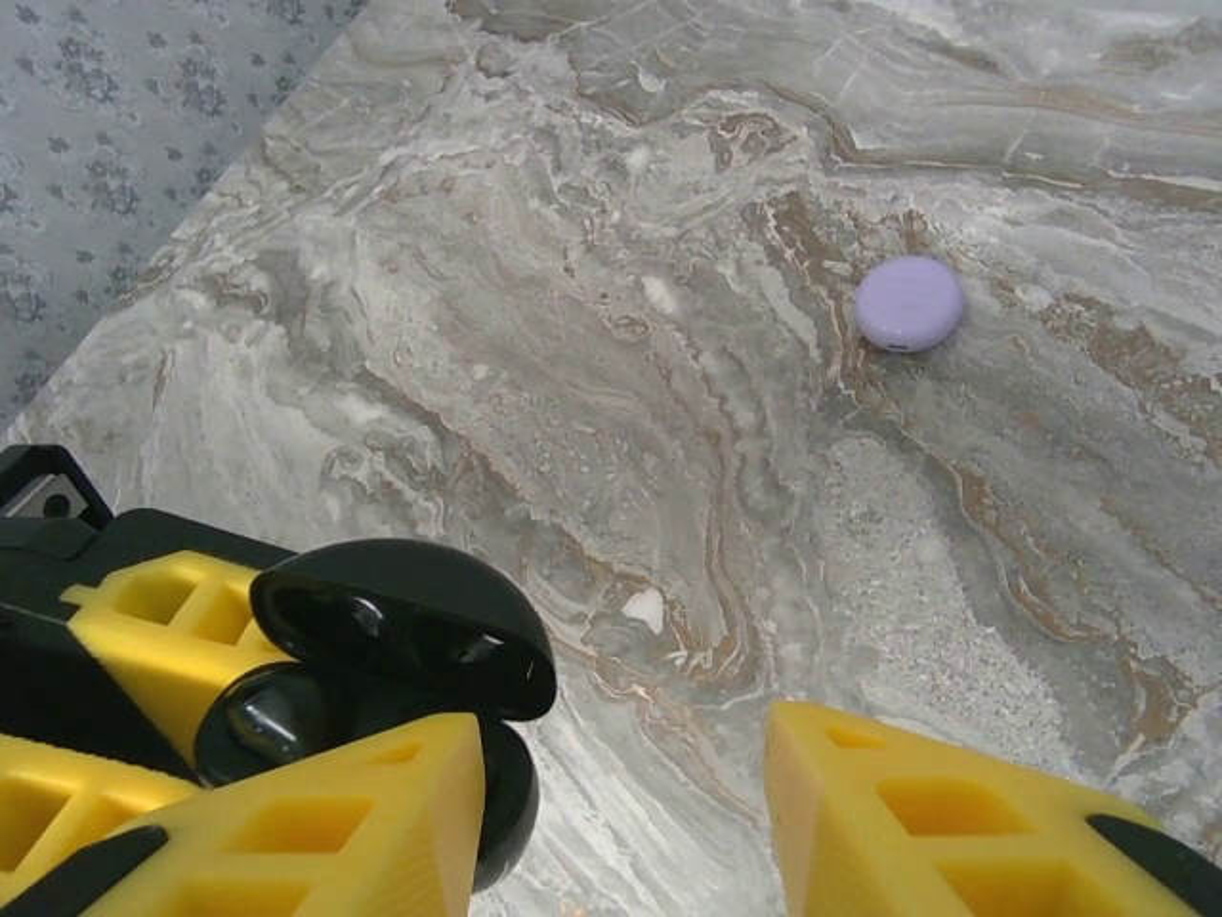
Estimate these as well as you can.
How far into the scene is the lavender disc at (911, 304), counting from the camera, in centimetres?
34.9
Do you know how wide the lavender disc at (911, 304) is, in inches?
1.9
